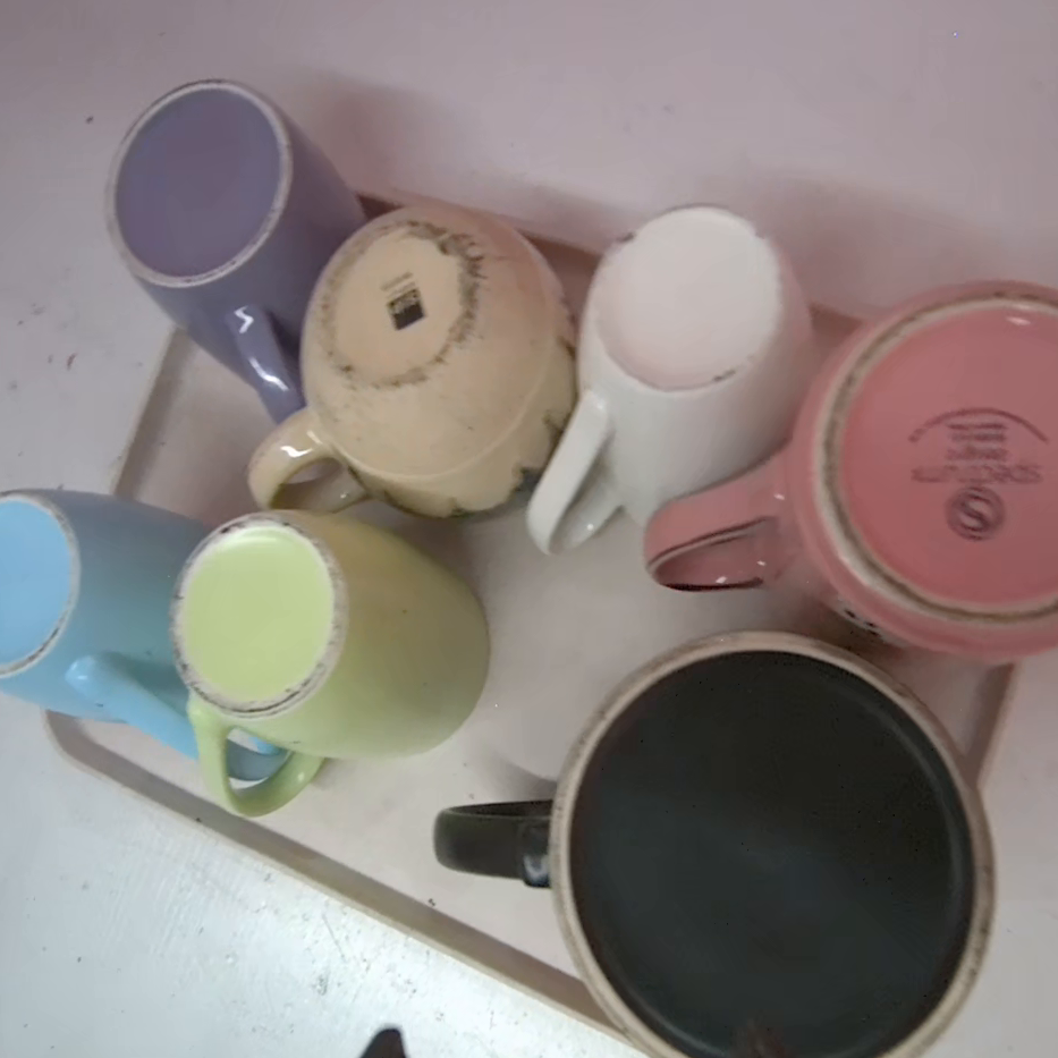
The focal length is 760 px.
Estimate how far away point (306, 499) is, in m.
0.310
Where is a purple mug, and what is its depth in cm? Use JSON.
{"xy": [202, 180], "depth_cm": 26.9}
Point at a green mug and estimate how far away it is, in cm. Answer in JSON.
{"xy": [259, 611], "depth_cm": 22.5}
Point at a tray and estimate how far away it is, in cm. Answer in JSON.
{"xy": [536, 617], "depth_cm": 31.3}
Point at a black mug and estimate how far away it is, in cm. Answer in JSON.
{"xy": [769, 866], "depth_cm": 17.9}
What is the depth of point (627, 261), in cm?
21.4
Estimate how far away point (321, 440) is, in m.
0.275
